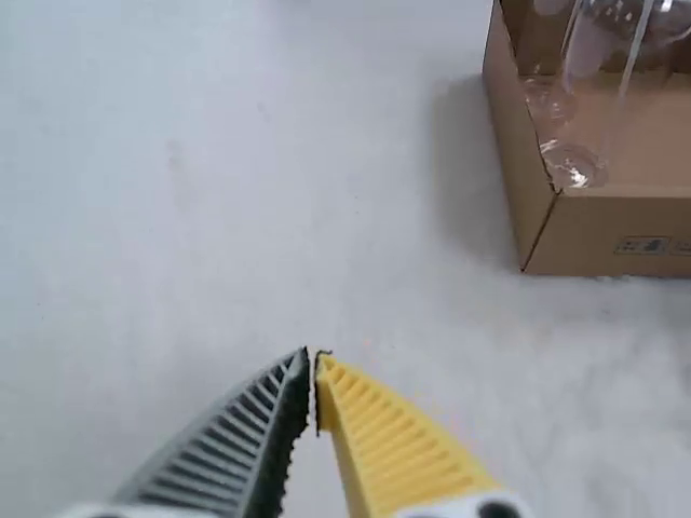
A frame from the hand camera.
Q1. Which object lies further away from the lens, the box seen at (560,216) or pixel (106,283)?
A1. pixel (106,283)

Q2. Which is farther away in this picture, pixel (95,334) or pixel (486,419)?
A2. pixel (95,334)

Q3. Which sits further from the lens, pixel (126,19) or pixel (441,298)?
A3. pixel (126,19)

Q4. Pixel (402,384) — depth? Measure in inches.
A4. about 8.3 in

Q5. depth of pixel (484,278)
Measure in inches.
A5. about 9.2 in

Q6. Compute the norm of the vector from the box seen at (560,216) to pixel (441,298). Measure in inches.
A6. about 2.5 in

